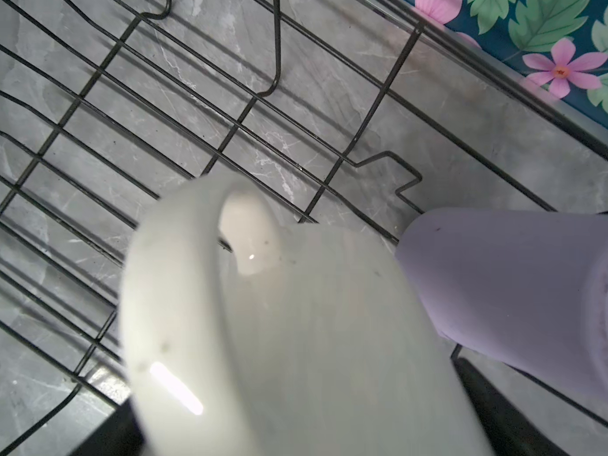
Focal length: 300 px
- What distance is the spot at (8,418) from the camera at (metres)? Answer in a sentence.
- The depth of the spot at (8,418) is 0.24 metres.
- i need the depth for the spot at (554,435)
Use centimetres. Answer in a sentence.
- Looking through the camera, the spot at (554,435) is about 25 centimetres away.
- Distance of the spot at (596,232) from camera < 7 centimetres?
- no
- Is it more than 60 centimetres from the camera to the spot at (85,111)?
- no
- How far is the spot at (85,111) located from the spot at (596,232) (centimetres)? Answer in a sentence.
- The real-world distance between the spot at (85,111) and the spot at (596,232) is approximately 32 centimetres.
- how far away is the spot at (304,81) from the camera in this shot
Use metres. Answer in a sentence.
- Measured from the camera, the spot at (304,81) is 0.24 metres away.
